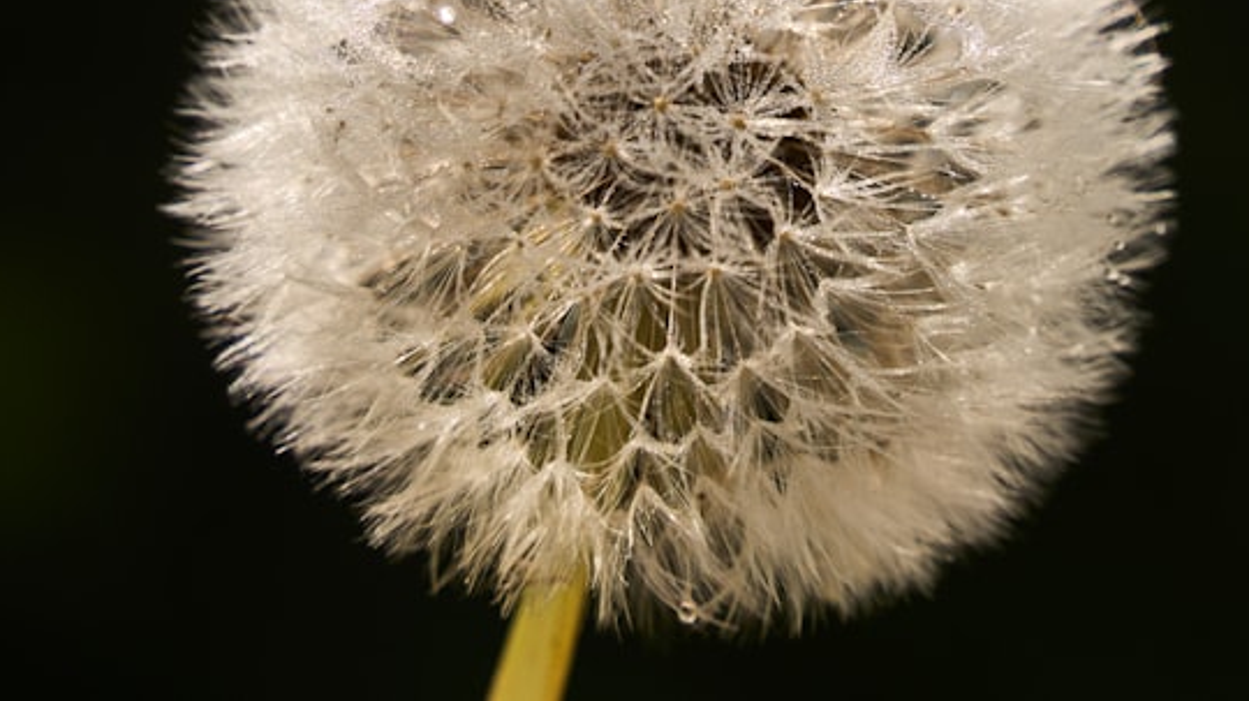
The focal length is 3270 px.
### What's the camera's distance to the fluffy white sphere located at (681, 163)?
14.4 cm.

